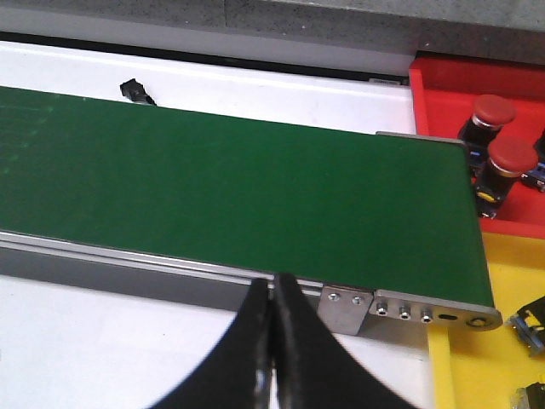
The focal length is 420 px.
**Question:** Where along the depth axis is the spot at pixel column 511, row 109, counting from the camera?
**Answer:** 37.7 centimetres

**Question:** Report the depth value at the spot at pixel column 136, row 106.
**Answer:** 38.0 centimetres

**Question:** I want to know how far the spot at pixel column 502, row 140 is from the camera.
**Answer:** 35.2 centimetres

**Question:** Camera distance of the spot at pixel column 461, row 157?
**Answer:** 35.1 centimetres

**Question:** Which one's further back, the spot at pixel column 353, row 46 or the spot at pixel column 241, row 294?
**Answer:** The spot at pixel column 353, row 46

